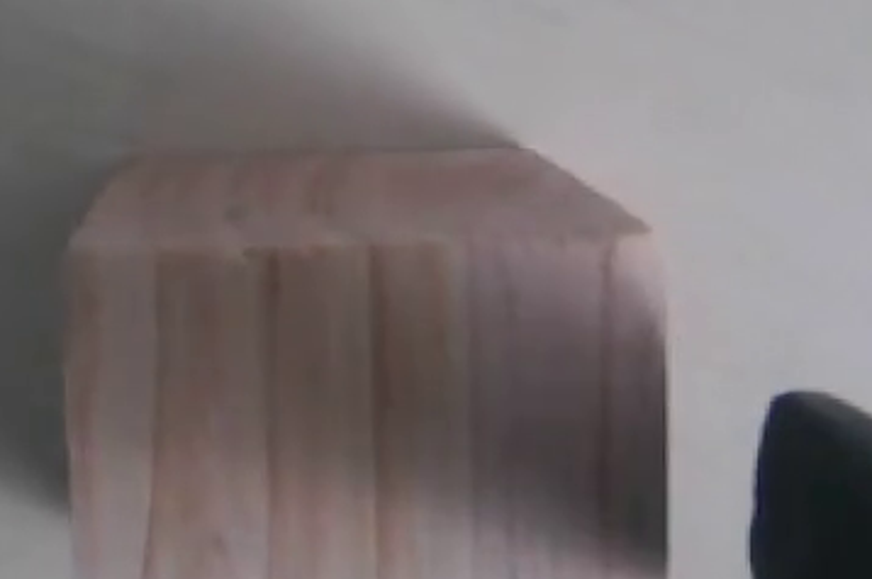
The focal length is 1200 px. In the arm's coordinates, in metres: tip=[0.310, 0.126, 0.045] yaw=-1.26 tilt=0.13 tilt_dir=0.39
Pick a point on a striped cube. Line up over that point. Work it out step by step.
Striped cube: at (361, 431)
Spot straight below the gripper: (275, 487)
Gap right in the picture ≈ 0.008 m
Gap up in the picture ≈ 0.007 m
Picture right, in the arm's axes = (cos(yaw), sin(yaw)) = (cos(-1.26), sin(-1.26)) = (0.306, -0.952)
Picture up, in the arm's axes = (-sin(yaw), cos(yaw)) = (0.952, 0.306)
Move = gap right × picture right + gap up × picture up = 0.008 × (0.306, -0.952) + 0.007 × (0.952, 0.306) = (0.009, -0.005) m
Goal = tip + move = (0.310, 0.126) + (0.009, -0.005) = (0.319, 0.121) m
Length of the move = √(0.009² + (-0.005)²) = 0.010 m
Lined up to begin with (within 0.02 m)? 0.010 < 0.02, so yes
